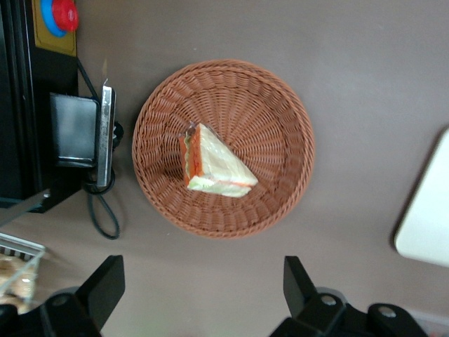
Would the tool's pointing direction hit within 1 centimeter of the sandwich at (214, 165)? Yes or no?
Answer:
No
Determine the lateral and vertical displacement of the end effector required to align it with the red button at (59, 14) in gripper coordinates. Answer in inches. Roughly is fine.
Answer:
Left 8 inches, up 9 inches
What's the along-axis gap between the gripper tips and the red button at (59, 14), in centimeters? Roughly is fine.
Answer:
About 24 centimeters
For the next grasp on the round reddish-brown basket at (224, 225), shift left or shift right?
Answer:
Right
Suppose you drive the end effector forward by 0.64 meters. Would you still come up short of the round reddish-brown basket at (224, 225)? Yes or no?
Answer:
No
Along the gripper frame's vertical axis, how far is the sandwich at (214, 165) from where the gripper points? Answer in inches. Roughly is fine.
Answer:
Up 1 inch
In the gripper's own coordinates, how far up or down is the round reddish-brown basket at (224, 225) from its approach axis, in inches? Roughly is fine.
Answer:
Down 4 inches
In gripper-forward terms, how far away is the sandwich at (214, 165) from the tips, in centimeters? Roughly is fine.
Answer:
About 23 centimeters
